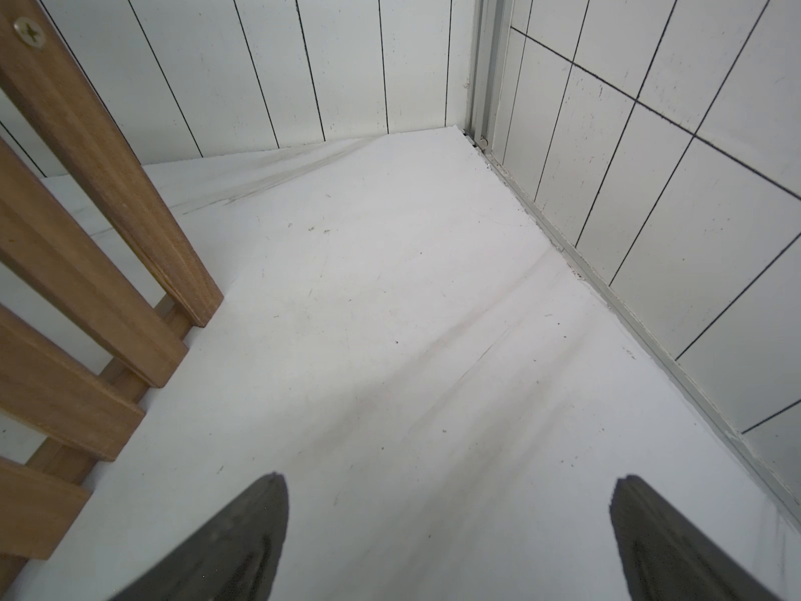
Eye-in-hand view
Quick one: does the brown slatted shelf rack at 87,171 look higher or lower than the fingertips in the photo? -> higher
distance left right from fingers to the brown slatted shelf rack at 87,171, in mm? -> 149 mm left
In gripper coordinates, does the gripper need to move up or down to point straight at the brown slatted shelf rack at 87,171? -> up
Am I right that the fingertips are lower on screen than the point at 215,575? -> no
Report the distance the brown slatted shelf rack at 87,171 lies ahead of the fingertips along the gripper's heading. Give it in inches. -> 3.1 in
